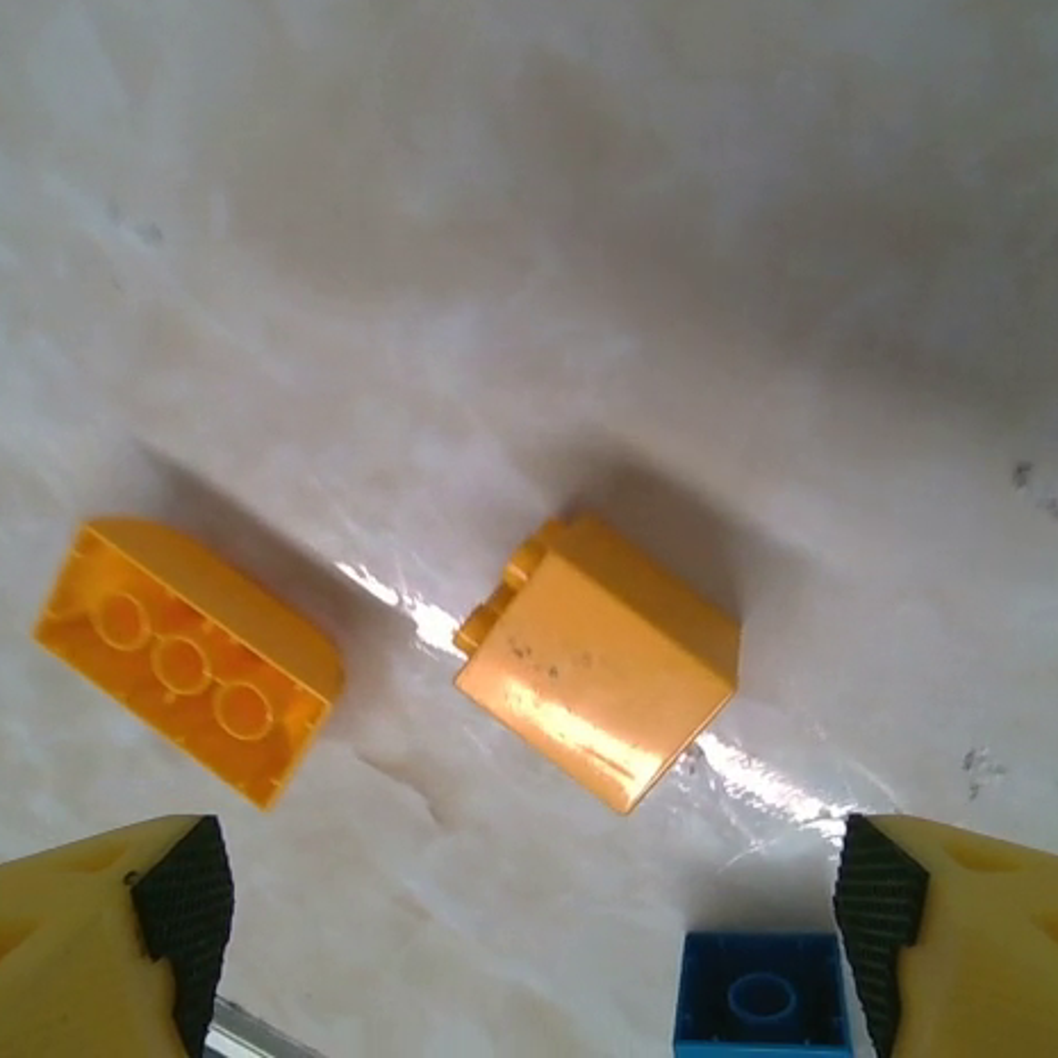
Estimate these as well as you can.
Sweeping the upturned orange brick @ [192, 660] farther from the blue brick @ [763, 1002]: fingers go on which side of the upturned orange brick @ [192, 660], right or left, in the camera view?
right

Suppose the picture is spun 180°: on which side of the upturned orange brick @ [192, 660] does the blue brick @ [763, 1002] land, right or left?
left

